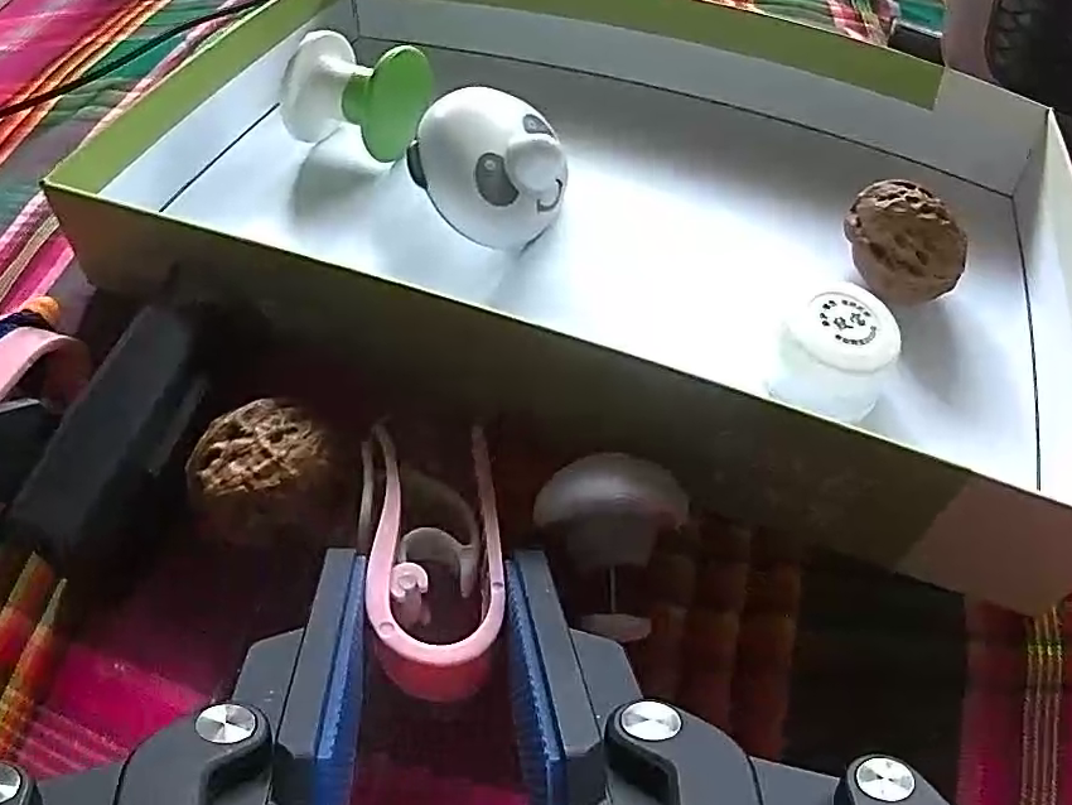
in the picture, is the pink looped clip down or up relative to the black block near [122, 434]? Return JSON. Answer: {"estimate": "down"}
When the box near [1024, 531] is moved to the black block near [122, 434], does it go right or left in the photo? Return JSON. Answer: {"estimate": "left"}
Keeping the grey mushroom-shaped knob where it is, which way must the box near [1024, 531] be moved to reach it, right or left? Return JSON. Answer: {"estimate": "left"}
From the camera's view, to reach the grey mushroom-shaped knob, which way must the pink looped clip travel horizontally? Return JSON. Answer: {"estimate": "right"}
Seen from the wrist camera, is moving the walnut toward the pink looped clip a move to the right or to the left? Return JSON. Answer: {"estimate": "right"}
